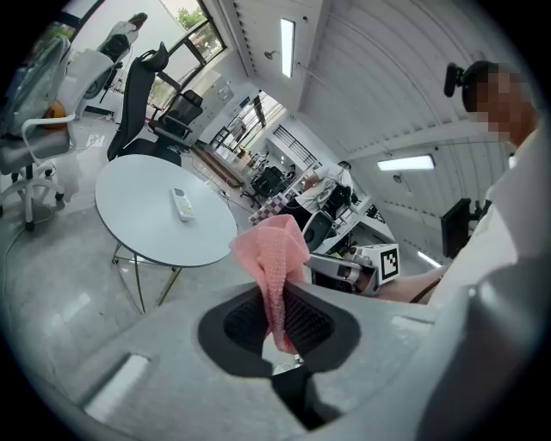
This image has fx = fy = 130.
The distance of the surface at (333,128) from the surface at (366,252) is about 3.36 meters.
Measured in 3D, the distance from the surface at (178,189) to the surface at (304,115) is 3.70 meters.
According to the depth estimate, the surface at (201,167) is 2.35 meters from the camera.
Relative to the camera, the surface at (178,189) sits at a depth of 0.37 meters.
